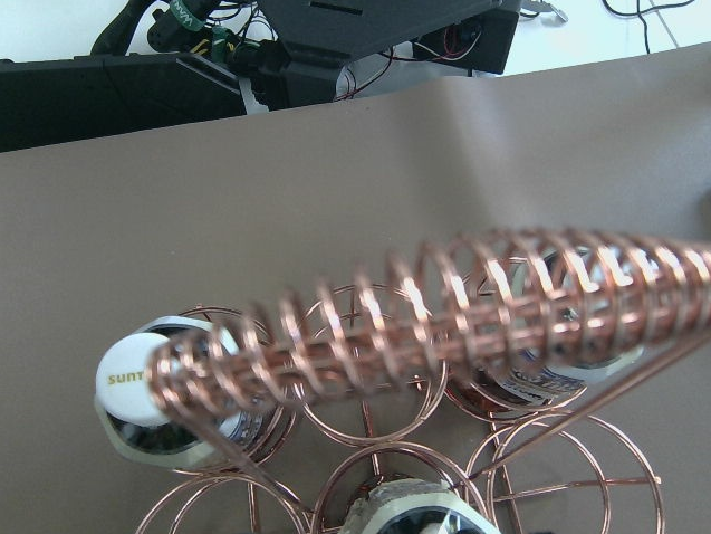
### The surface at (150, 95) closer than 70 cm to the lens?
yes

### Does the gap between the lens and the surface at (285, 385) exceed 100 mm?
no

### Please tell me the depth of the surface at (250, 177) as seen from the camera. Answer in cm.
About 45.3 cm from the camera.

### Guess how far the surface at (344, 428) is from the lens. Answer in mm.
375 mm.

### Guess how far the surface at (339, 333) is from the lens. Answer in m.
0.080 m from the camera.

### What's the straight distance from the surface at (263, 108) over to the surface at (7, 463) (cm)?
My estimate is 40.3 cm.

